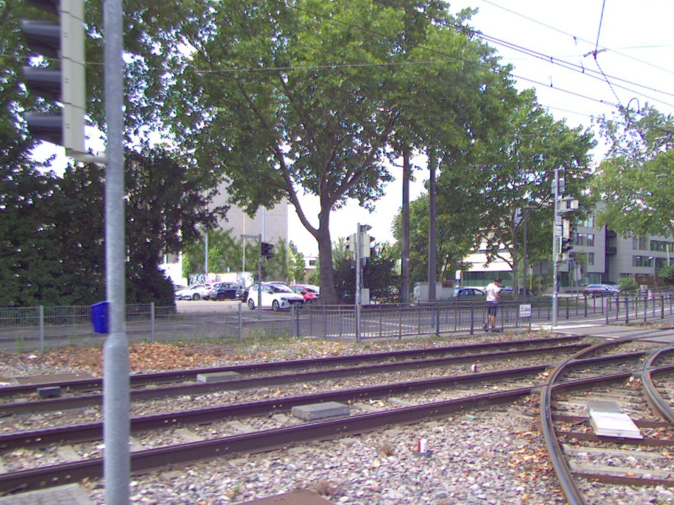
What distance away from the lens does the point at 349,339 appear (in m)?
14.1

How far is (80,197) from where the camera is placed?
2219 cm

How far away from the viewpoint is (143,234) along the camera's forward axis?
2559 centimetres

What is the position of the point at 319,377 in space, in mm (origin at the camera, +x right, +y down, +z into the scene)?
(-298, 2016, 9599)

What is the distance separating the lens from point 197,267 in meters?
68.2

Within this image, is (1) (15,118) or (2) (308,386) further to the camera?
(2) (308,386)

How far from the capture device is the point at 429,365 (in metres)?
11.0

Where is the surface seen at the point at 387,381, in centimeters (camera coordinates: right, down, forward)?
(80, 197, 913)

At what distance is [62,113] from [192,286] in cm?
5094

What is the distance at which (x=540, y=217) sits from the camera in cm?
4192

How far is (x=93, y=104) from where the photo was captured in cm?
379

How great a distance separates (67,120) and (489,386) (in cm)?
644

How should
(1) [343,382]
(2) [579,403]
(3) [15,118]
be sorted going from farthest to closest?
(1) [343,382] → (2) [579,403] → (3) [15,118]

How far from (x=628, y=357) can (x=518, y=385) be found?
4.92 meters

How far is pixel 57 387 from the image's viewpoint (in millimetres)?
8876

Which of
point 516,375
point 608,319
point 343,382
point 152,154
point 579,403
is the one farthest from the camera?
point 152,154

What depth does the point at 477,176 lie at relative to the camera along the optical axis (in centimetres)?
3695

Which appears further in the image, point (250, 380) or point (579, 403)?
point (250, 380)

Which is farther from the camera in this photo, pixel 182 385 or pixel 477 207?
pixel 477 207

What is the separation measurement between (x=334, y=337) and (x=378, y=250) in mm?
19103

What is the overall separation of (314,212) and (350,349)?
55.6 feet

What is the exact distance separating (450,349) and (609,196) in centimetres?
4839

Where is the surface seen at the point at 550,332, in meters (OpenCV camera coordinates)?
(6.24, 2.27, 16.95)
